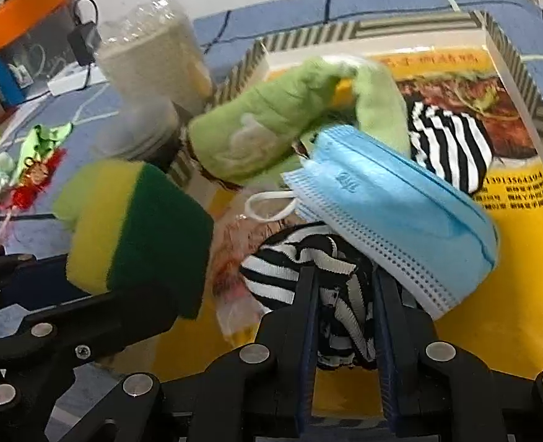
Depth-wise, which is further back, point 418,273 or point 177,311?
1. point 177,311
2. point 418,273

1

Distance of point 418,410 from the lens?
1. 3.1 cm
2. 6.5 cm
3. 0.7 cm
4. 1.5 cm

2

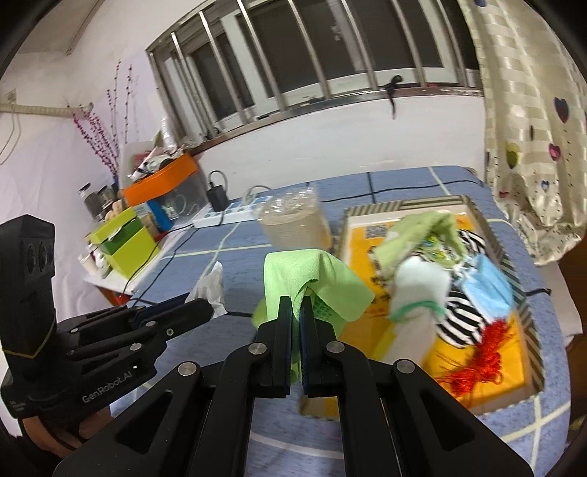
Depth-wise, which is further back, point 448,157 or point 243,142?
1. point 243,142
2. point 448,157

1

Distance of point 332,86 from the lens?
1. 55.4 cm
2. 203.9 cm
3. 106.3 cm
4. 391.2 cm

1

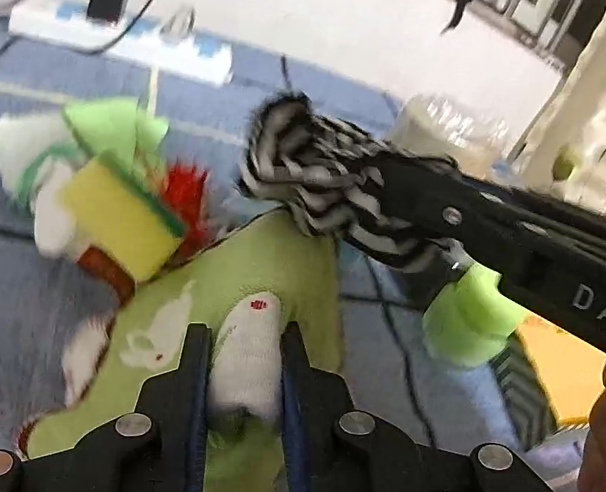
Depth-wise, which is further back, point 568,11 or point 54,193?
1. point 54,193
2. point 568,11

2

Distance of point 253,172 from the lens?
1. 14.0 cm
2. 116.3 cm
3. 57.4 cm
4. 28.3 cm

1

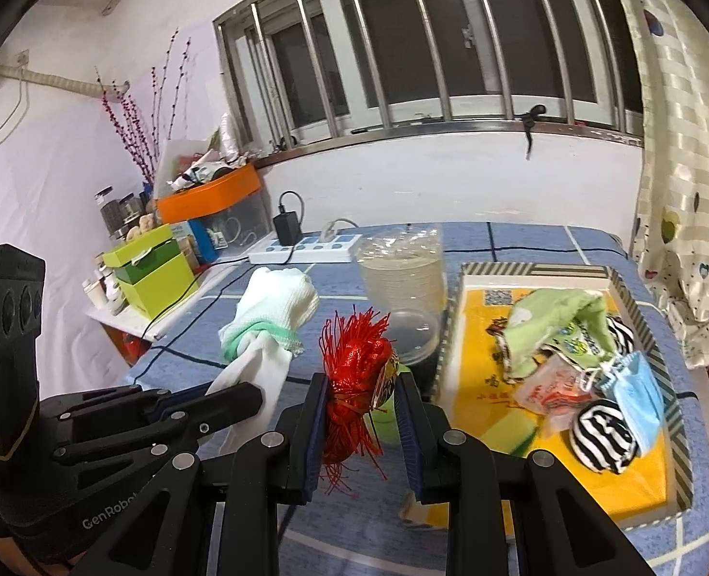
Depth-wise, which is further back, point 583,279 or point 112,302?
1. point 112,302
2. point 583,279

1

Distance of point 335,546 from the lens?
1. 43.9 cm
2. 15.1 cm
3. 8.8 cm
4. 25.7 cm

2

